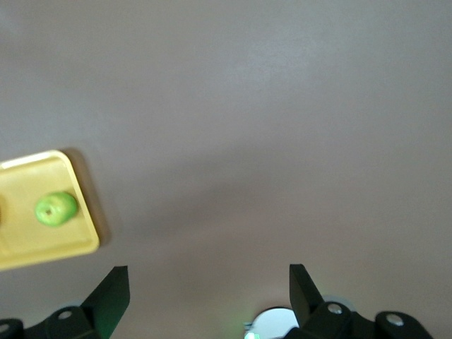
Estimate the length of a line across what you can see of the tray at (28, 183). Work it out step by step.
True size ~ 27.0 cm
Opposite edges: (30, 155), (51, 260)
Size in the image = sqrt((51 - 30)**2 + (260 - 155)**2) = 107 px
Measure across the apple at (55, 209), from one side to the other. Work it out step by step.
True size ~ 7.5 cm
Opposite edges: (46, 195), (65, 222)
Size in the image = sqrt((65 - 46)**2 + (222 - 195)**2) = 33 px
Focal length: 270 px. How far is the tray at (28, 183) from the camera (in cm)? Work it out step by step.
Distance = focal length * true size / size in the image = 270 * 27.0 / 107 = 68.1 cm
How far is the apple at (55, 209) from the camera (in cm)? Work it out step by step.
Distance = focal length * true size / size in the image = 270 * 7.5 / 33 = 61.4 cm
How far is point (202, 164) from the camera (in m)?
0.633
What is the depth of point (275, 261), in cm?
68.1
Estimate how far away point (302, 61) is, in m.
0.565
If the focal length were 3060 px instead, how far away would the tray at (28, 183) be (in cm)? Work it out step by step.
Distance = focal length * true size / size in the image = 3060 * 27.0 / 107 = 772.1 cm
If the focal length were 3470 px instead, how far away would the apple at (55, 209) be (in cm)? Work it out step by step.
Distance = focal length * true size / size in the image = 3470 * 7.5 / 33 = 788.6 cm
